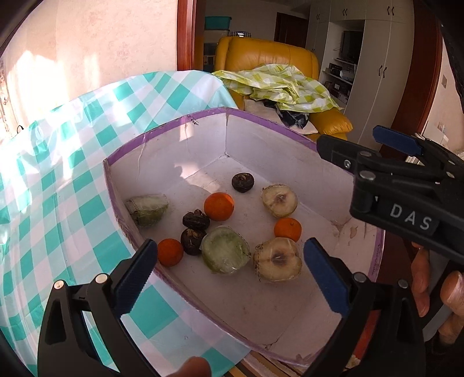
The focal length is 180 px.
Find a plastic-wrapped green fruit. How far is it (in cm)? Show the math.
Position in the image: (226, 253)
Opposite edges: (209, 232), (238, 269)
Span in pixels = √((238 - 209)² + (269 - 232)²) = 47 px
Physical span ≈ 5.8 cm
Depth = focal length × physical span / span in pixels = 180 × 5.8 / 47 = 22.2 cm
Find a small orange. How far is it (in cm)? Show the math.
Position in the image: (219, 203)
Opposite edges: (204, 206), (234, 206)
Span in pixels = 234 - 204 = 30 px
Physical span ≈ 4.4 cm
Depth = focal length × physical span / span in pixels = 180 × 4.4 / 30 = 26.4 cm
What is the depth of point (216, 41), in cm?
276.5
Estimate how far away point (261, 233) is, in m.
0.266
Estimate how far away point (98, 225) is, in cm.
24.5
